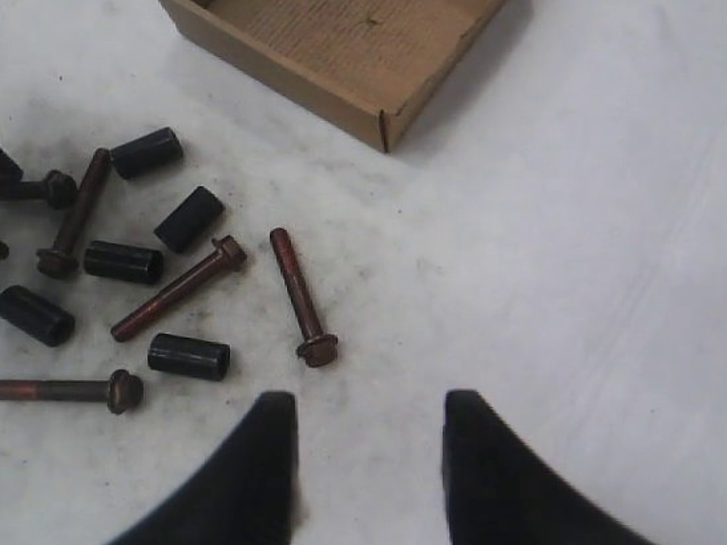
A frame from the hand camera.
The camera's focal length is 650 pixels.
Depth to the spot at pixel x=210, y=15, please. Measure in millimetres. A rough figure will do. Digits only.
342

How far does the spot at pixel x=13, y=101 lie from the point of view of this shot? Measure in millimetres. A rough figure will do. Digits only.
380

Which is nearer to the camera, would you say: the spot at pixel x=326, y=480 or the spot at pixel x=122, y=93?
spot at pixel x=326, y=480

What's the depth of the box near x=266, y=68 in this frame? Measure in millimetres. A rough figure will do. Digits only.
347

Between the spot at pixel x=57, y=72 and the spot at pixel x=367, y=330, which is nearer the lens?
spot at pixel x=367, y=330

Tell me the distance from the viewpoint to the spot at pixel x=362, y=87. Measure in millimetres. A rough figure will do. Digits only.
367

